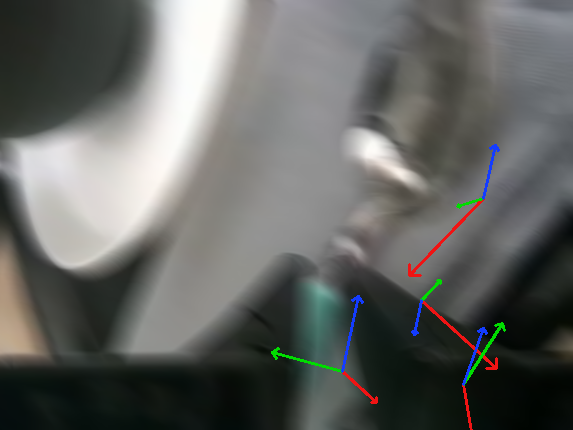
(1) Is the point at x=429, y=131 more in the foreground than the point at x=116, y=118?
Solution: yes
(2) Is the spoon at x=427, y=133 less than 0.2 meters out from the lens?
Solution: yes
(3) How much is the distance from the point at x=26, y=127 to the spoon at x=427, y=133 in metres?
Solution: 0.171 meters
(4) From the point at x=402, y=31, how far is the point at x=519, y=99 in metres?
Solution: 0.035 meters
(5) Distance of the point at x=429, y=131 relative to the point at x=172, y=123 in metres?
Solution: 0.141 meters
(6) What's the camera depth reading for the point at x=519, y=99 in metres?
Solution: 0.086 meters
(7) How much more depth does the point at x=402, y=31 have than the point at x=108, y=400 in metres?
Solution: 0.066 meters
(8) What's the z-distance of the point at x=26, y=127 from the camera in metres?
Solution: 0.174 meters
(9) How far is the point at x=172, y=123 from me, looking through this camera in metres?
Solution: 0.198 meters
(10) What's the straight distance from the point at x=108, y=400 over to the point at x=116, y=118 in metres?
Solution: 0.239 meters
